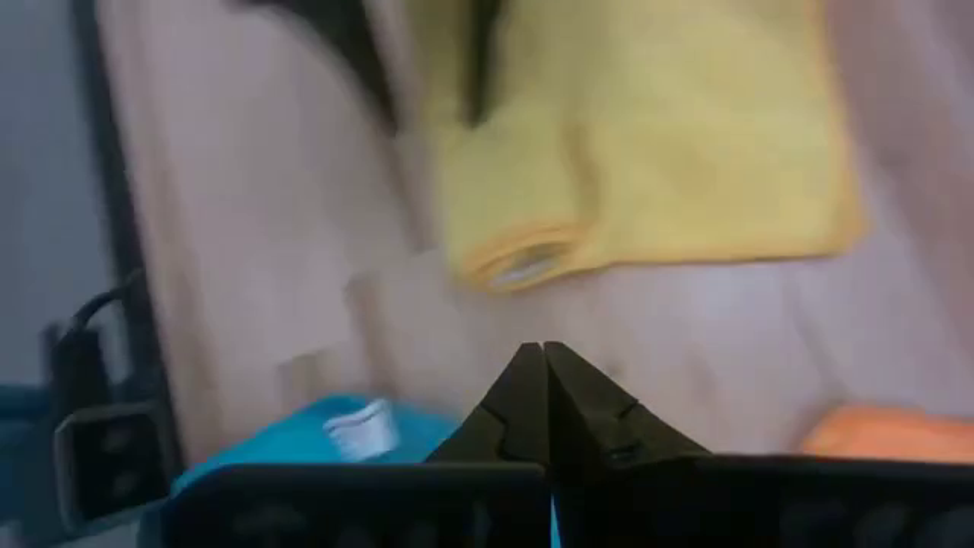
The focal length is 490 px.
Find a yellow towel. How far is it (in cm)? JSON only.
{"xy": [655, 152], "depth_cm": 21.2}
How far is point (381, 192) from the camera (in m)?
0.232
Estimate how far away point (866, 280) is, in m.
0.191
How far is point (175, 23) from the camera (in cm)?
26.8
